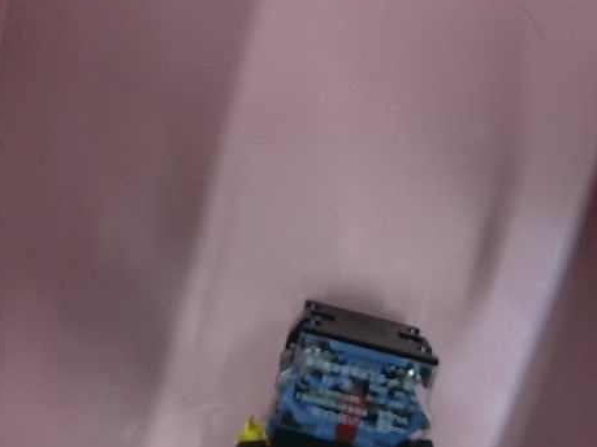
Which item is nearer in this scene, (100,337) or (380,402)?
(380,402)

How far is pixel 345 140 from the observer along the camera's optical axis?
156mm

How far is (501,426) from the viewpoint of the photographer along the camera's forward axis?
6.75 inches

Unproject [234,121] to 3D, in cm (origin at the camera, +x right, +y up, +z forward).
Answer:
(-1.6, 2.6, 15.4)

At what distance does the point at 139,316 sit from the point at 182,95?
0.193 ft

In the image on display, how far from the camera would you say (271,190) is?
15.7 centimetres

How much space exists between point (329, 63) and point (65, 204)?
0.248ft

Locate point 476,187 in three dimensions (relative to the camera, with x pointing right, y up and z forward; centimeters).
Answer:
(4.7, 0.9, 16.0)

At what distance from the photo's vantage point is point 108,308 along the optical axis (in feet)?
0.520

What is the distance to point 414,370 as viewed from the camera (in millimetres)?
138

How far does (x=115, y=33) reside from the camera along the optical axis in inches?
5.80

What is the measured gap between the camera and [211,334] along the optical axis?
0.162m

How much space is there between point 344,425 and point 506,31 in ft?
0.342

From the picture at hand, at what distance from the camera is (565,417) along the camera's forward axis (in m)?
0.172

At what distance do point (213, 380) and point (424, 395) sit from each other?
0.059 metres

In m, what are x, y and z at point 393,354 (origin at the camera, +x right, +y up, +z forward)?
(0.022, -0.030, 0.138)

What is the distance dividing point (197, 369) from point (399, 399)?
0.189 feet

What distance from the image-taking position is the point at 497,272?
164 mm

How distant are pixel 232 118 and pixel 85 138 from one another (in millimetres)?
37

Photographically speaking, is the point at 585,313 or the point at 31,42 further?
the point at 585,313
